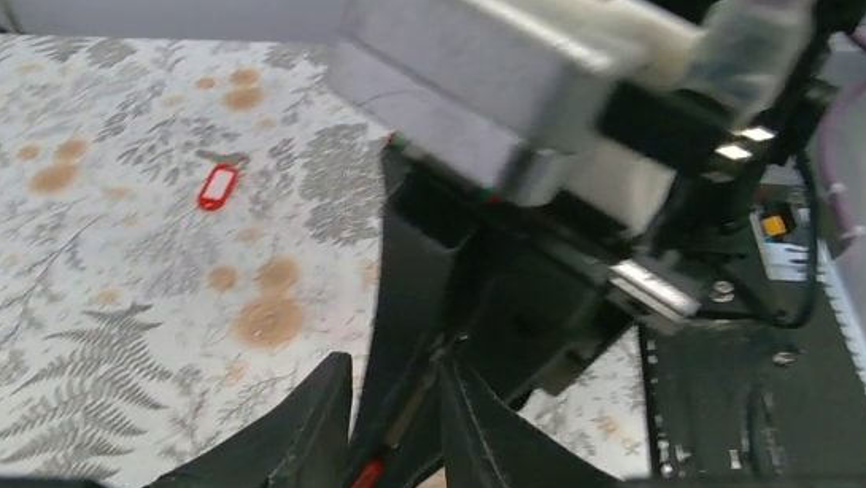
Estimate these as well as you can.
Suppose the red tag at pixel (221, 182) slid a tiny bit left within the picture. Would its on-screen distance from the yellow tag at pixel (773, 226) grow?
Answer:
Yes
Would a small pan to the left move the yellow tag at pixel (773, 226) closer to the edge of the picture?
Answer:
Yes
For someone being photographed and looking back at this camera, is the red tag at pixel (221, 182) on their right or left?
Answer:
Right
